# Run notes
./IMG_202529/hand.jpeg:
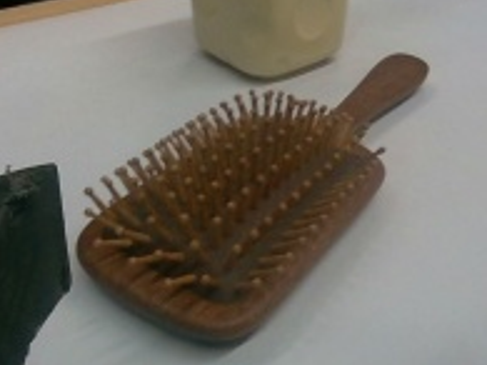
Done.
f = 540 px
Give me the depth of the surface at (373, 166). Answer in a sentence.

Its depth is about 24.0 cm.

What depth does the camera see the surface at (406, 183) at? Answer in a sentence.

Its depth is about 25.8 cm.

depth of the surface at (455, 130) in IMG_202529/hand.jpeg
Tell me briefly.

29.5 cm.

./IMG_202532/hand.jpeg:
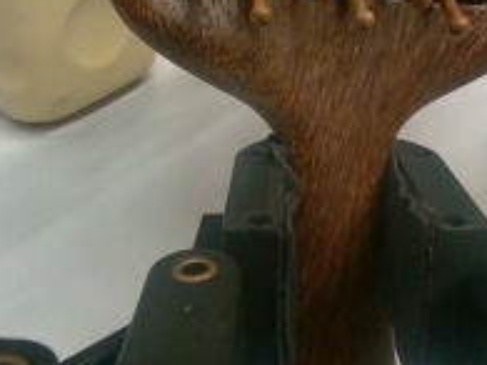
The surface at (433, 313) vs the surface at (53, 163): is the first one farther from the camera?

nope

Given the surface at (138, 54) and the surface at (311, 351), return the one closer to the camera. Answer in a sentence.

The surface at (311, 351) is closer.

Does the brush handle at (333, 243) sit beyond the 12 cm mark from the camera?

nope

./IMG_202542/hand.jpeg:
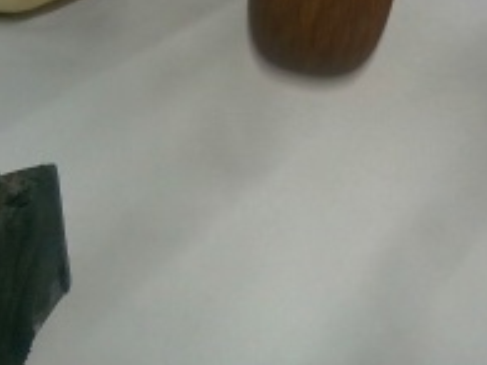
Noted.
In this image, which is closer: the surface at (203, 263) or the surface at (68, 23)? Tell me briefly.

Looks like the surface at (203, 263).

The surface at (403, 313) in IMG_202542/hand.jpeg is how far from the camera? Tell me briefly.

About 17.1 cm from the camera.

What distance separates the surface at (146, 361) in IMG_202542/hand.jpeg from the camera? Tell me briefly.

About 15.4 cm from the camera.

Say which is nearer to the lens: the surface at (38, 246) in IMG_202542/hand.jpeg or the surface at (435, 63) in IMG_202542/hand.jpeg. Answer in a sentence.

The surface at (38, 246) in IMG_202542/hand.jpeg is closer.

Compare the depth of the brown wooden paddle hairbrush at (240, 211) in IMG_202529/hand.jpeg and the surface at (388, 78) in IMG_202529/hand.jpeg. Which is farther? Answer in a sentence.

The surface at (388, 78) in IMG_202529/hand.jpeg lies farther out.

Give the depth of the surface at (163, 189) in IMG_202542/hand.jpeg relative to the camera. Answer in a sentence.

I'd estimate 19.2 cm.

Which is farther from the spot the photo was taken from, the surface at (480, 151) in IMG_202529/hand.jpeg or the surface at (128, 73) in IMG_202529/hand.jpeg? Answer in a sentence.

The surface at (128, 73) in IMG_202529/hand.jpeg is the more distant one.

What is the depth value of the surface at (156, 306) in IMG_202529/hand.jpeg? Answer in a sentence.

It's roughly 18.2 cm from the lens.

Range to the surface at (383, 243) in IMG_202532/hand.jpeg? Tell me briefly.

Looks like 8.8 cm.

